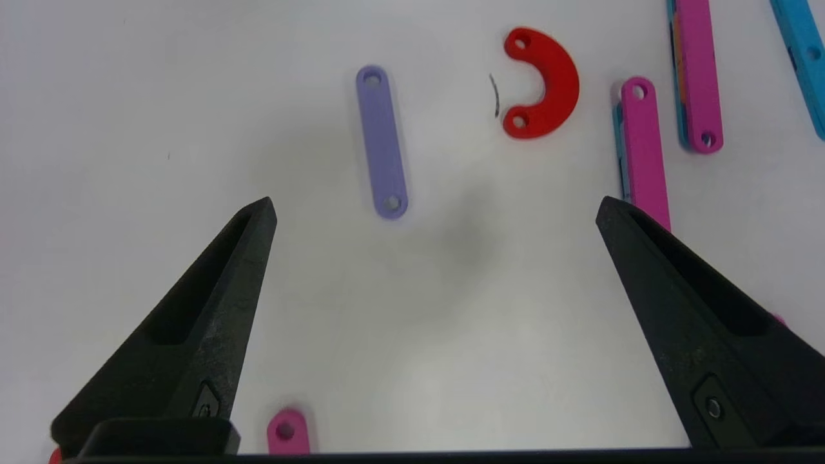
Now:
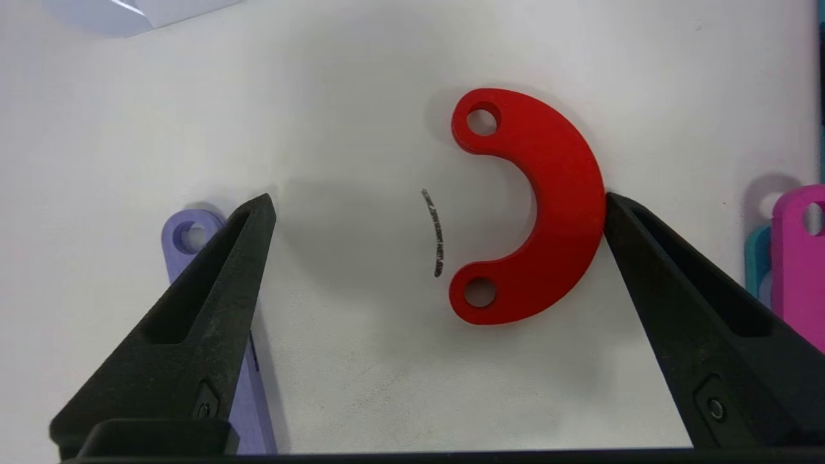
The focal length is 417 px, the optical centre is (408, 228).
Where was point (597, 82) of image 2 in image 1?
[572, 34]
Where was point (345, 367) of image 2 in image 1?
[446, 159]
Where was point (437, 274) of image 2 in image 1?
[496, 116]
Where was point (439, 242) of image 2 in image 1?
[497, 100]
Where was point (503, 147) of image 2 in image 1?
[529, 57]
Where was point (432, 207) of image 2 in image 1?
[493, 83]
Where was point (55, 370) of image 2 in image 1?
[276, 153]
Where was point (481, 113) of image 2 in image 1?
[517, 41]
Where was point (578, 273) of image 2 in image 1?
[567, 114]
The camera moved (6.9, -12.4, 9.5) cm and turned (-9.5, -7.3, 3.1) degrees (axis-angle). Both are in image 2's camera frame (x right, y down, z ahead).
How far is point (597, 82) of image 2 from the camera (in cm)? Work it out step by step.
Same point in image 1: (572, 34)
Lens distortion: small
Without the rotation = (572, 34) rotated by (9.5, 7.3, -3.1) degrees = (644, -87)
Shift in y = -87 - 82 = -169 px
Pixels from centre = -87 - 228 = -315 px
Depth = (focal length · move down - pixels from centre · move ahead) / shift = (417 · (-12.4) - (-315) · 9.5) / (-169) = (-5170.8 - (-2992.5)) / (-169) = -2178.3 / (-169) = 12.9 cm
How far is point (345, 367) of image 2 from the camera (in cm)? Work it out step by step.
Same point in image 1: (446, 159)
Lens distortion: small
Without the rotation = (446, 159) rotated by (9.5, 7.3, -3.1) degrees = (497, 79)
Shift in y = 79 - 367 = -288 px
Pixels from centre = 79 - 228 = -149 px
Depth = (focal length · move down - pixels from centre · move ahead) / shift = (417 · (-12.4) - (-149) · 9.5) / (-288) = (-5170.8 - (-1415.5)) / (-288) = -3755.3 / (-288) = 13.0 cm
